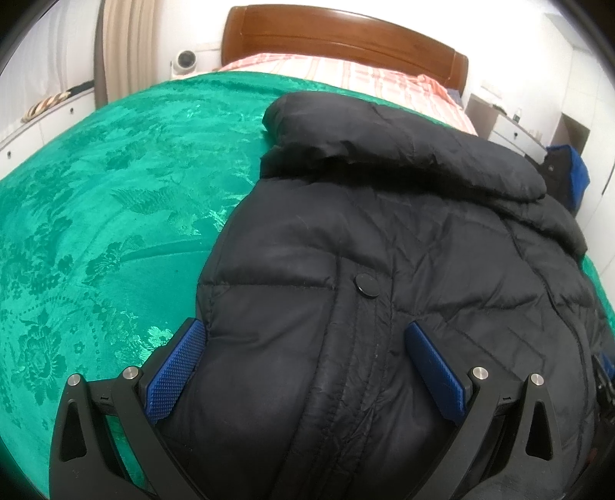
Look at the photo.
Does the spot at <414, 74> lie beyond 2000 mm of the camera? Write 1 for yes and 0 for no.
0
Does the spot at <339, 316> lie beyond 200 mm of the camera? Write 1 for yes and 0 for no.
0
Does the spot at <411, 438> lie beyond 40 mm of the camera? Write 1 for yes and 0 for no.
1
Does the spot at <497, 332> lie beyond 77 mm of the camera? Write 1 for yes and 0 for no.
1
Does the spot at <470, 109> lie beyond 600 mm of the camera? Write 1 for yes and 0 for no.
1
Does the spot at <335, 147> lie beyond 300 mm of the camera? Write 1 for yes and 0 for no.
0
